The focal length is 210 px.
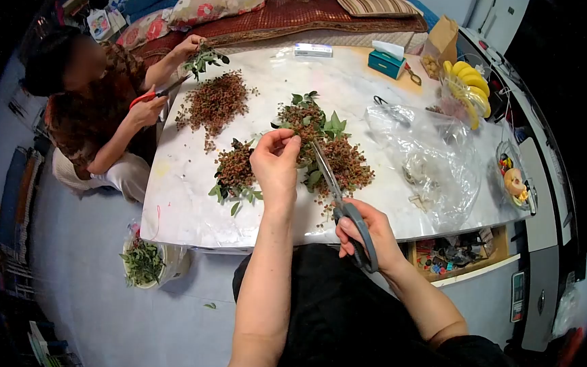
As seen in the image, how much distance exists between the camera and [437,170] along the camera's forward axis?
42.8 centimetres

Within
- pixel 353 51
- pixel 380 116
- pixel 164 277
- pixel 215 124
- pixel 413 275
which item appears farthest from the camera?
pixel 353 51

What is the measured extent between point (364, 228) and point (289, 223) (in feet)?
0.347

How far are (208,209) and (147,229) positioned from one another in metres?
0.198

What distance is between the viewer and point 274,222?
0.278 metres

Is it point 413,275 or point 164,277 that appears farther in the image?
point 164,277

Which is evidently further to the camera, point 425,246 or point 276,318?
point 425,246

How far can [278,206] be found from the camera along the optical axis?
0.277 metres

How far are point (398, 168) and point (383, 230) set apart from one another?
0.262 m

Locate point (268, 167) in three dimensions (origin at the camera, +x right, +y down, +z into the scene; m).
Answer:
(-0.034, -0.023, 0.288)

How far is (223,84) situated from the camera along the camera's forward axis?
0.552 metres

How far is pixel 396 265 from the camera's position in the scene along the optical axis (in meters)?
0.255

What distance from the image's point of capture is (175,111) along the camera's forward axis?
1.949ft

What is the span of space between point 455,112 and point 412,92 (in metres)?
0.174

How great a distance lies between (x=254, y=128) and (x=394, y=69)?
19.92 inches

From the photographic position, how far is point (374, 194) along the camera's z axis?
1.512 ft

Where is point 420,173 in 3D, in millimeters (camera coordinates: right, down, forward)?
(302, -29, 431)

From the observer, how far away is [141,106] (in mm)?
419

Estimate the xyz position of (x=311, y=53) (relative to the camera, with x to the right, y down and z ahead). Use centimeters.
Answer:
(6.4, -47.8, 66.1)

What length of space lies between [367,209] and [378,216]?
19mm

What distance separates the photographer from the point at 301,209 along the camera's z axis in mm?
451

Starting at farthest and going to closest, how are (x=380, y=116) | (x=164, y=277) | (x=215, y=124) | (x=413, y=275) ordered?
(x=164, y=277) → (x=215, y=124) → (x=380, y=116) → (x=413, y=275)

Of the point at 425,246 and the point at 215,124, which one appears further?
the point at 425,246
